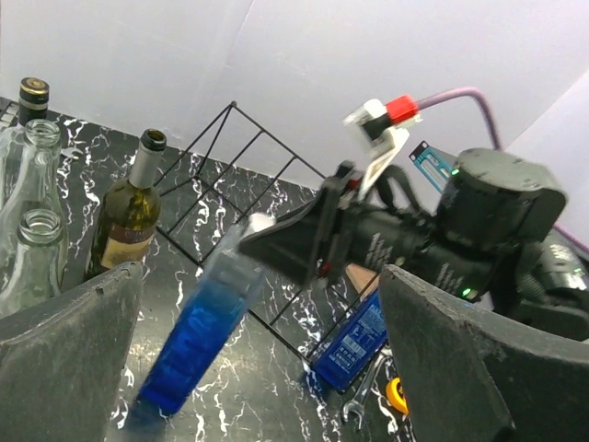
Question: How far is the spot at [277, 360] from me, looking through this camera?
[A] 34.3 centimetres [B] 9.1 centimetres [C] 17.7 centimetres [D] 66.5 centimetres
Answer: D

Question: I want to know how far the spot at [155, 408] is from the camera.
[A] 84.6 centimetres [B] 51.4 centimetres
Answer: B

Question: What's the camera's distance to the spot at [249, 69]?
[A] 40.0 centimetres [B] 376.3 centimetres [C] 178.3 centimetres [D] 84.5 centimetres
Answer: D

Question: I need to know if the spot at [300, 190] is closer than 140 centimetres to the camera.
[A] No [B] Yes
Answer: B

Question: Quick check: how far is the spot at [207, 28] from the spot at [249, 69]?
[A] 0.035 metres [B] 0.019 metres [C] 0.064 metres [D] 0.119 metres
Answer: D

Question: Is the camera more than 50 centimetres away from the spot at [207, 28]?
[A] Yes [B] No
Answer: A

